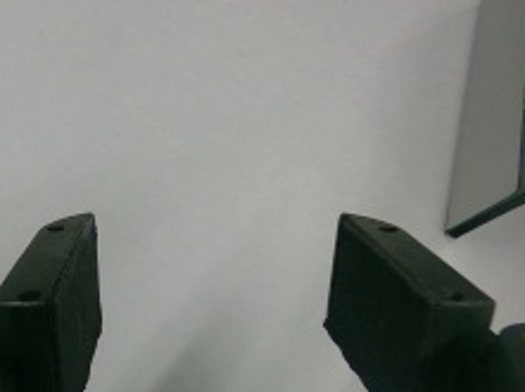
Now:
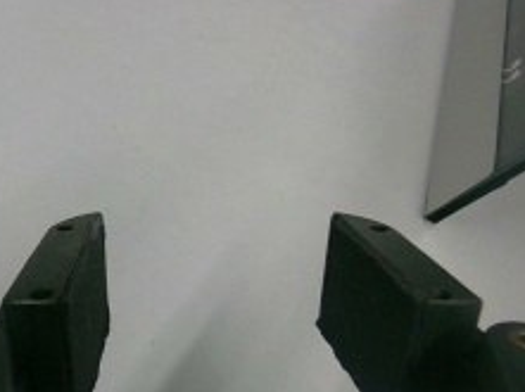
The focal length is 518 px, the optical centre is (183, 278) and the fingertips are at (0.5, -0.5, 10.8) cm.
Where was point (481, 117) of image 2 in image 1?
[505, 139]
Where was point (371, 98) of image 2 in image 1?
[395, 117]
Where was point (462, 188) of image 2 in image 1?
[484, 205]
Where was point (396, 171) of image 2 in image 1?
[419, 187]
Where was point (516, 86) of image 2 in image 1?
out of view
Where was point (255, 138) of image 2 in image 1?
[281, 149]
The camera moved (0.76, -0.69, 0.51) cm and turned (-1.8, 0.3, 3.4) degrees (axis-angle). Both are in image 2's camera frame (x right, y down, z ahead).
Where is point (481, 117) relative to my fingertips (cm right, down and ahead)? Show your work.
Match in image 1: (505, 139)
Lens distortion: small
Corrected for the turn = (505, 139) rotated by (1.8, -0.3, -3.4) degrees = (495, 103)
Disparity in x = 495 - 481 = 14 px
Pixels from centre = 495 - 183 = 312 px
Depth = (focal length * move right - pixels from centre * move ahead) / disparity = (518 * 0.76 - 312 * 0.51) / 14 = (393.68 - 159.12) / 14 = 234.56 / 14 = 16.8 cm
Right of the camera ≈ 9.8 cm
Down from the camera ≈ -5.3 cm
From the fingertips = (right, down, depth) - fingertips = (9.8, -5.3, 16.8) - (0.5, -0.5, 10.8) = (9.3, -4.8, 6.0) cm
Between the fingers? no
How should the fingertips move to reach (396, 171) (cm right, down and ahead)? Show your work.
Match in image 1: (419, 187)
Lens distortion: small
Corrected for the turn = (419, 187) rotated by (1.8, -0.3, -3.4) degrees = (411, 157)
Disparity in x = 411 - 396 = 15 px
Pixels from centre = 411 - 183 = 228 px
Depth = (focal length * move right - pixels from centre * move ahead) / disparity = (518 * 0.76 - 228 * 0.51) / 15 = (393.68 - 116.28) / 15 = 277.4 / 15 = 18.5 cm
Right of the camera = (x - centre x) * depth / focal length = (396 - 183) * 18.5 / 518 = 7.6 cm
Down from the camera = (y - centre y) * depth / focal length = (171 - 278) * 18.5 / 518 = -3.8 cm
From the fingertips = (right, down, depth) - fingertips = (7.6, -3.8, 18.5) - (0.5, -0.5, 10.8) = (7.1, -3.3, 7.7) cm
Between the fingers? no
